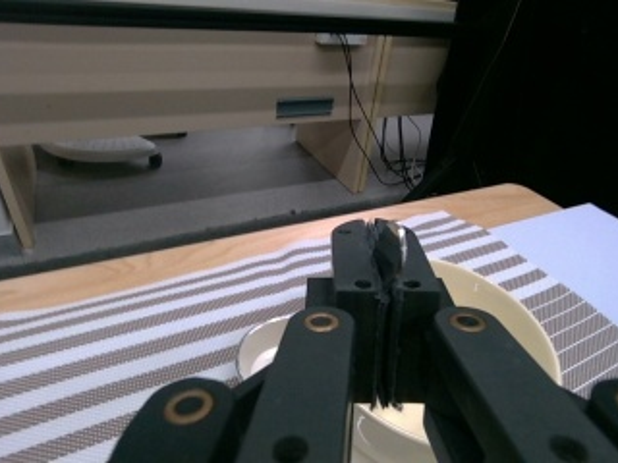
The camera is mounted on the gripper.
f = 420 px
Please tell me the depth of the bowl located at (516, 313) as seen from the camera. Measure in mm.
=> The bowl located at (516, 313) sits about 224 mm away.
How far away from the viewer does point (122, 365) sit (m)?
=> Roughly 0.252 m.
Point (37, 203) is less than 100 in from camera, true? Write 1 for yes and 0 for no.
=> 1
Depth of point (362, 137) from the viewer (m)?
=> Point (362, 137) sits about 1.603 m away.
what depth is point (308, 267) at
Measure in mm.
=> 344 mm or so.
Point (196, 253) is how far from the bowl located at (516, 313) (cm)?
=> They're about 26.7 cm apart.
